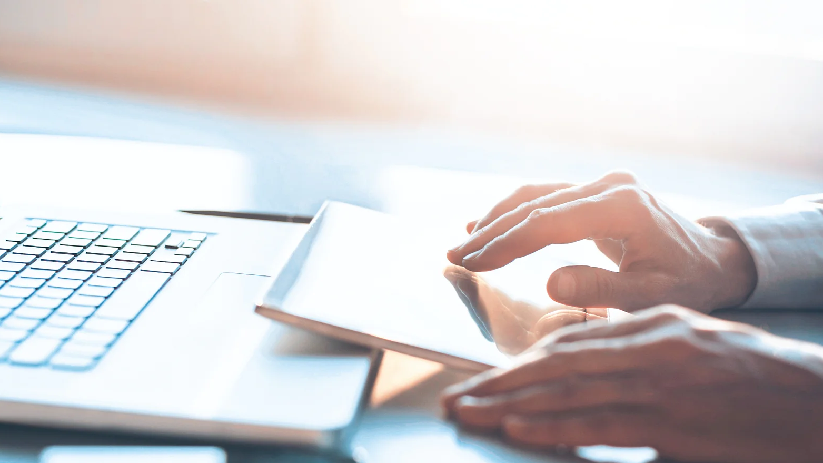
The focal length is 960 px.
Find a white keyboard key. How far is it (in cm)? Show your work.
Pixel: (132, 296)
Edges: (100, 317), (167, 274)
Span in the image = sqrt((167 - 100)**2 + (317 - 274)**2) = 80 px
Physical span ~ 4.1 cm
Depth = focal length * physical span / span in the image = 960 * 4.1 / 80 = 49.2 cm
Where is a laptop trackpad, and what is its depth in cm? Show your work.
Pixel: (224, 337)
Edges: (200, 416), (243, 274)
Span in the image = sqrt((243 - 200)**2 + (416 - 274)**2) = 148 px
Physical span ~ 7.2 cm
Depth = focal length * physical span / span in the image = 960 * 7.2 / 148 = 46.7 cm
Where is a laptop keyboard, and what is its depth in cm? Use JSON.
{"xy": [45, 297], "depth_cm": 48.6}
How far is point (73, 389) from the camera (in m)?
0.405
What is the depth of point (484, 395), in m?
0.440
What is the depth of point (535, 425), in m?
0.424
